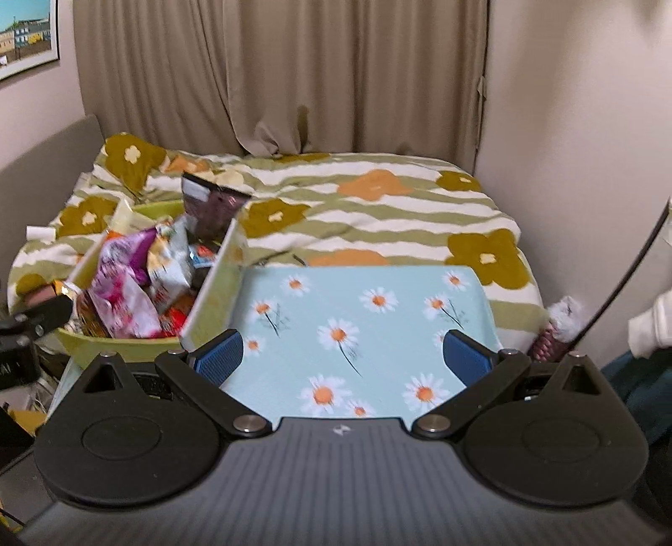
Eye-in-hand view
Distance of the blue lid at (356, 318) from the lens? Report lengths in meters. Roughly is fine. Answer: 0.47 m.
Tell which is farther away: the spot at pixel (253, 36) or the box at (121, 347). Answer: The spot at pixel (253, 36).
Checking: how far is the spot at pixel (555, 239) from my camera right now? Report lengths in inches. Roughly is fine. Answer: 36 in.
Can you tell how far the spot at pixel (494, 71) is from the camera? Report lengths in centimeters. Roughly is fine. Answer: 113 cm.
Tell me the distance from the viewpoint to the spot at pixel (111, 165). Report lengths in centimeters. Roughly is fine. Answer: 104 cm.
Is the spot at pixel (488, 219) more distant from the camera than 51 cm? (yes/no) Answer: Yes.
